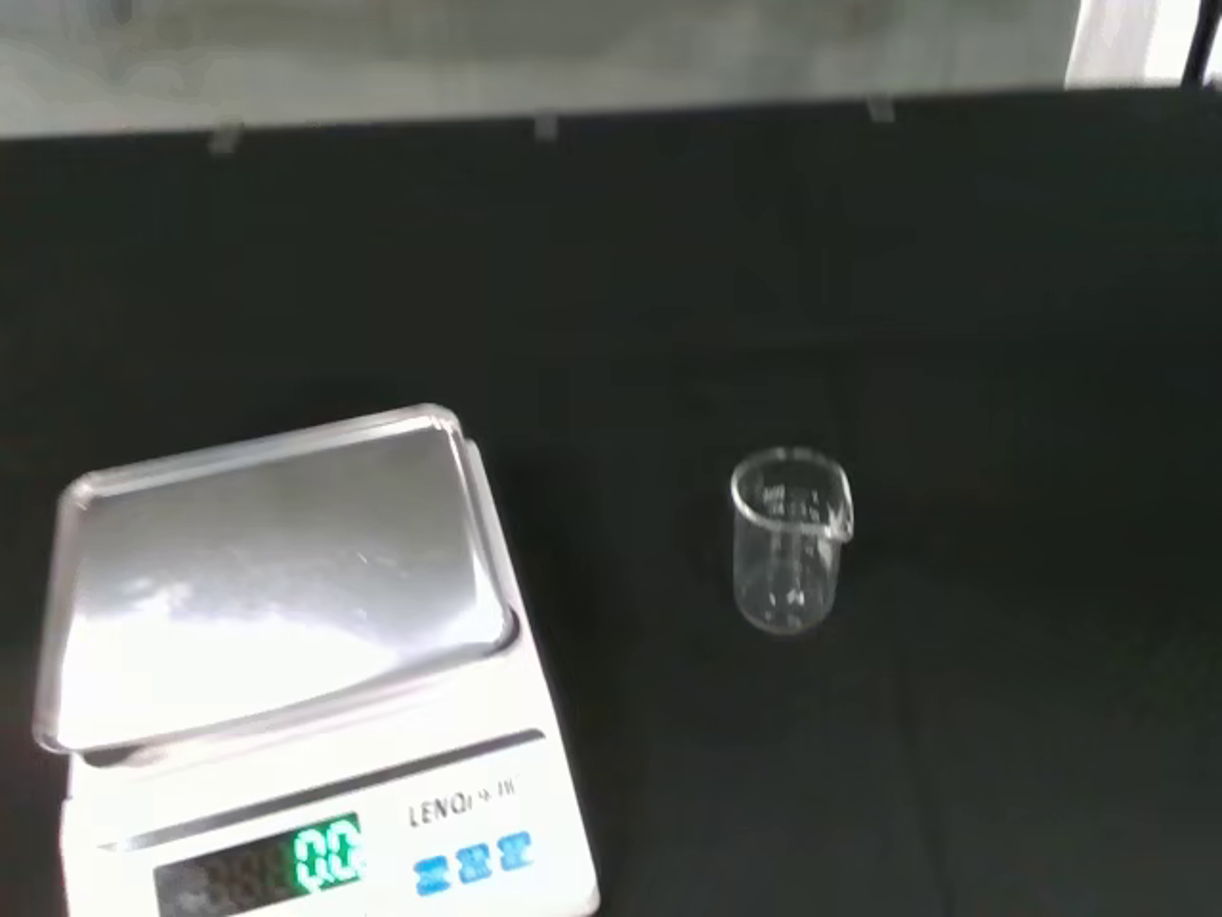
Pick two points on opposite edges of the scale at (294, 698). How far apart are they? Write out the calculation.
True span ≈ 18.9 cm
Edge pixels: (44, 746), (536, 654)
Apparent span = √((536 - 44)² + (746 - 654)²) = 501 px
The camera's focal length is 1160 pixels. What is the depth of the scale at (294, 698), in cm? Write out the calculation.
Distance = focal length · true span / apparent span = 1160 · 18.9 / 501 = 43.8 cm
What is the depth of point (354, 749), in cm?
45.9
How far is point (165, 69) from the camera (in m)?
1.132
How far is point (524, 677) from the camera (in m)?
0.477
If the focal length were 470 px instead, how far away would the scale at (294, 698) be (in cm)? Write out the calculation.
Distance = focal length · true span / apparent span = 470 · 18.9 / 501 = 17.7 cm
